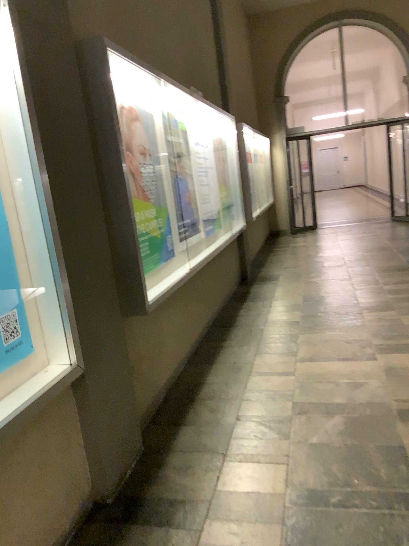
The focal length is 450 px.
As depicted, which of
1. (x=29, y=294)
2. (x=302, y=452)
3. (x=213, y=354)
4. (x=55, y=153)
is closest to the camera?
(x=29, y=294)

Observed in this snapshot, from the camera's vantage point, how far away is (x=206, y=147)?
450 centimetres

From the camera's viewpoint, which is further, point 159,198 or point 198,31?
point 198,31

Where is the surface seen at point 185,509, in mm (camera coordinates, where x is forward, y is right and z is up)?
(2043, -82, -1096)

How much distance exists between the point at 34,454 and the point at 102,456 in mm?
509

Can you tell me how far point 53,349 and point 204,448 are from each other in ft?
3.69

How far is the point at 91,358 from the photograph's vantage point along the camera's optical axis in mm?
2119

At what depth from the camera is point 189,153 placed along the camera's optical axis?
13.1 ft

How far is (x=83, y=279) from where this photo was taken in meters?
2.08

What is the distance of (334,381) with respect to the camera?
3.06 metres

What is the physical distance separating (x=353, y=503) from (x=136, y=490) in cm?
102

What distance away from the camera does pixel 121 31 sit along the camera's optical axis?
10.2 feet

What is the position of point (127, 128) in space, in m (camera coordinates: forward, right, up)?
(2.89, -0.48, 0.89)

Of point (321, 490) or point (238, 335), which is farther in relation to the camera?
point (238, 335)

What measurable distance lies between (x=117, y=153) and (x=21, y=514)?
1.69 meters

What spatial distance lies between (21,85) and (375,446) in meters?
2.32

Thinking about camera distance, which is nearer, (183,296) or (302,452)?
(302,452)

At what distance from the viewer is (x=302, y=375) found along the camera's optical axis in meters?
3.21

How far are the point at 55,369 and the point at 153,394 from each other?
128 centimetres

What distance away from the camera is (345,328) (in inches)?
159

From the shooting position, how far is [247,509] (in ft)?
6.56

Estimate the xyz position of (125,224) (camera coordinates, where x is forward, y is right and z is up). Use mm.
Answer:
(2506, -432, 238)

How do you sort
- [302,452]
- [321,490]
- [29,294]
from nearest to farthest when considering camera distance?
1. [29,294]
2. [321,490]
3. [302,452]
